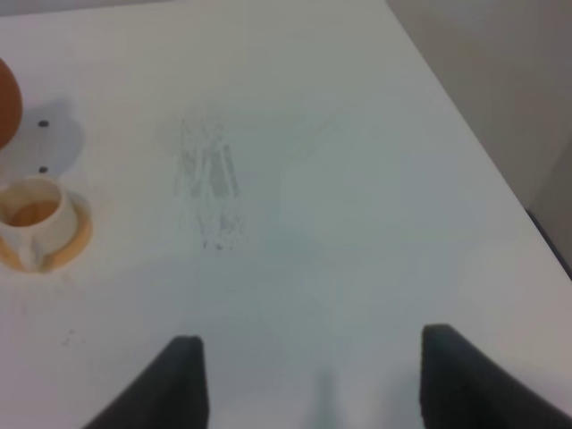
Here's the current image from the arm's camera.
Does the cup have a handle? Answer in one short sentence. Yes, the cup has a handle.
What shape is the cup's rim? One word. Round
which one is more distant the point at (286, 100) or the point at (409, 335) point at (286, 100)
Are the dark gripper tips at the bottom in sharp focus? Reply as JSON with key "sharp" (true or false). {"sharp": false}
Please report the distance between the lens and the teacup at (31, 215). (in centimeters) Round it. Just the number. 41
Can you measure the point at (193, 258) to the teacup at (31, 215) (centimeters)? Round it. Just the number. 13
